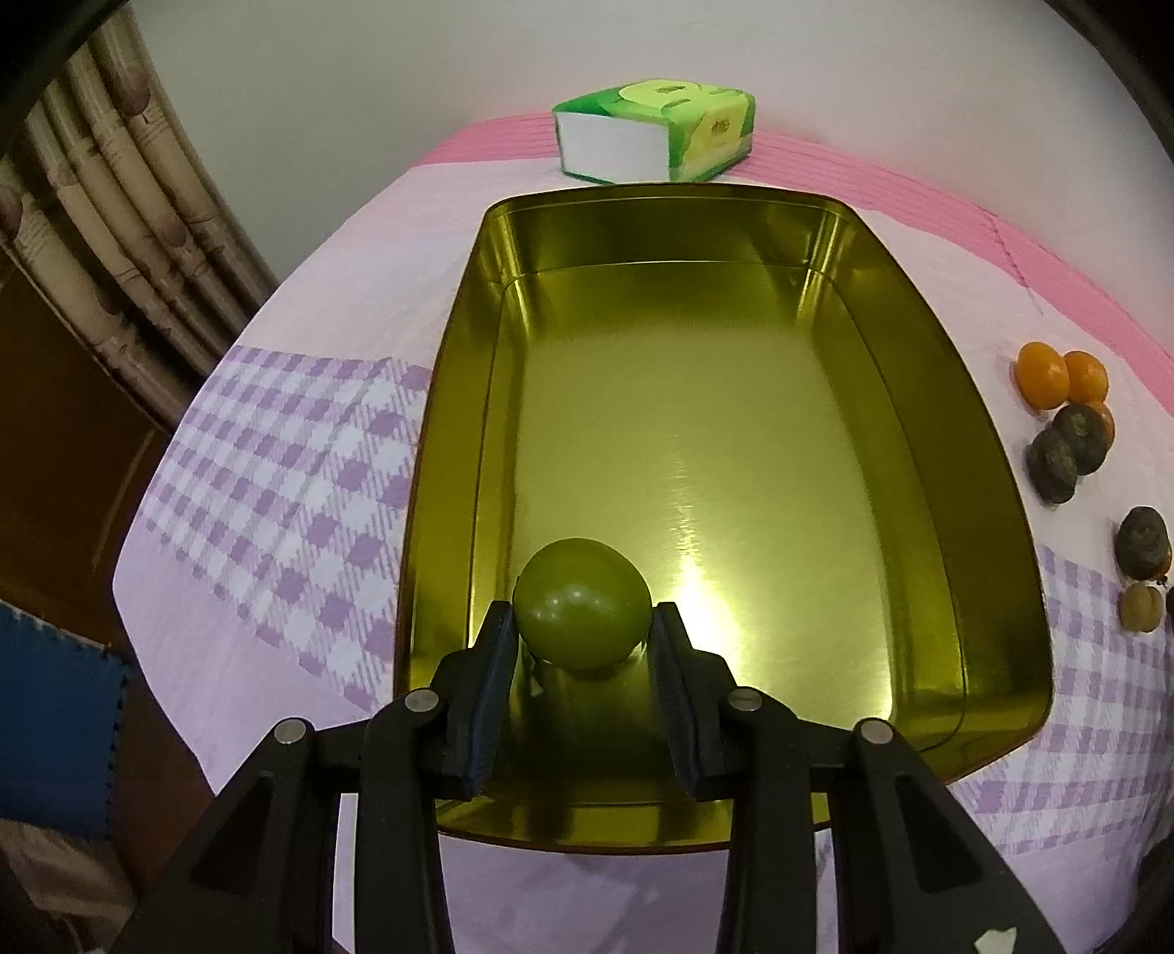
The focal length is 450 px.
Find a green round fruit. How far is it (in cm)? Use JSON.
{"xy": [582, 602], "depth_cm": 10.2}
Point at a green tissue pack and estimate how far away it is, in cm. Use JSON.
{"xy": [655, 129], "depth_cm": 20.0}
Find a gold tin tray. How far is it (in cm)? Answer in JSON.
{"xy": [947, 412], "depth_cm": 11.5}
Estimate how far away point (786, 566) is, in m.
0.14
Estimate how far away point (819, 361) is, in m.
0.17
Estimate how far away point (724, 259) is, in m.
0.20
